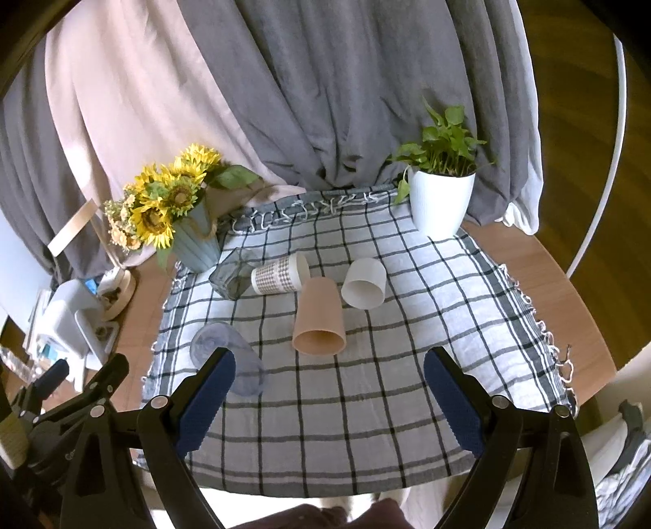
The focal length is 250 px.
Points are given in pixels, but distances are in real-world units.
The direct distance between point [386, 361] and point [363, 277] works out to 5.0 in.
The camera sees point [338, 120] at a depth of 18.3 in.
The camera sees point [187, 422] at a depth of 2.5 in.
